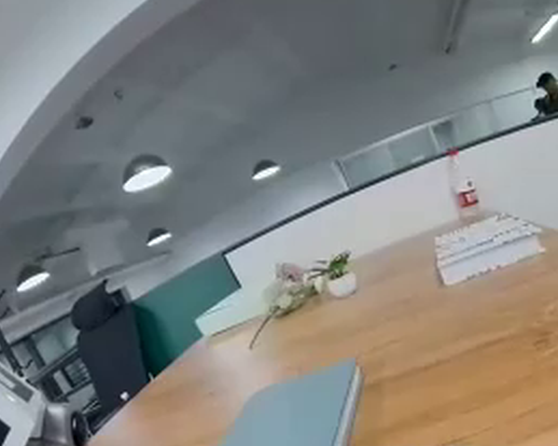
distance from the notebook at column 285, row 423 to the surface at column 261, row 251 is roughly 971 mm
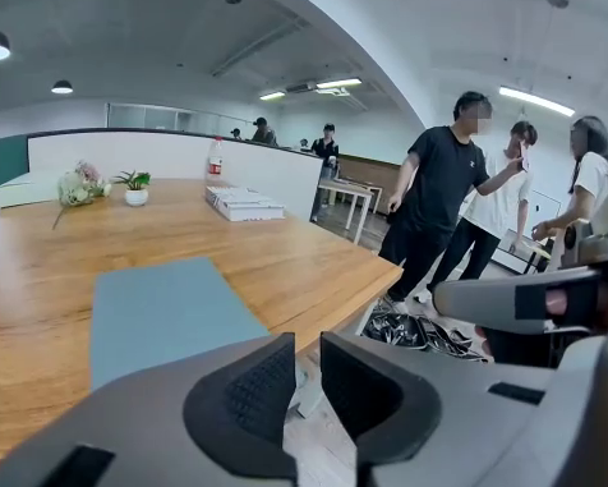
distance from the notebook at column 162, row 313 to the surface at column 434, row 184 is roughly 1209 mm
